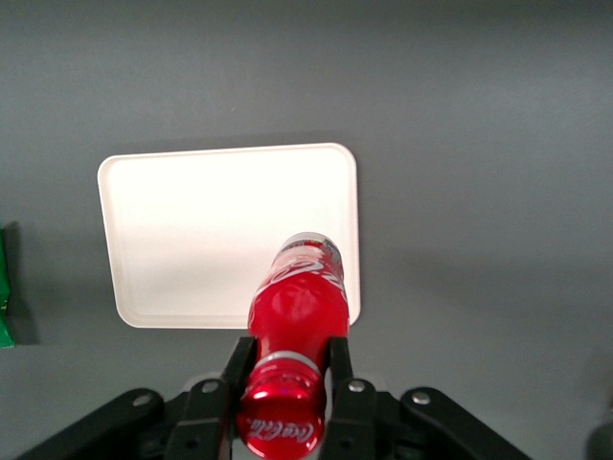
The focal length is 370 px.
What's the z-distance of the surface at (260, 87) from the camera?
approximately 50.9 centimetres

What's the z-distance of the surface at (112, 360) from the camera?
approximately 59.5 centimetres

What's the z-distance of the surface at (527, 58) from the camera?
approximately 47.0 centimetres

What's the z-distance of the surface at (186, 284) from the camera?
approximately 56.1 centimetres

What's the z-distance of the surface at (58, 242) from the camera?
approximately 57.4 centimetres

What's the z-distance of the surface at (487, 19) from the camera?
approximately 46.7 centimetres

